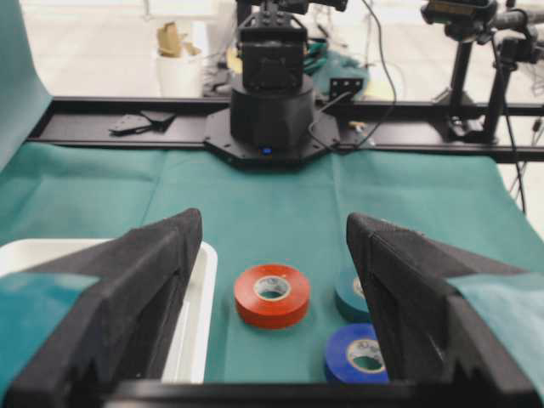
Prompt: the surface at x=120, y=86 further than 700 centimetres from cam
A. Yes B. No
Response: B. No

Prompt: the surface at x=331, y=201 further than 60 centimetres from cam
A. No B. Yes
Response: B. Yes

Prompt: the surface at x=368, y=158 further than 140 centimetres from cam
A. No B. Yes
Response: A. No

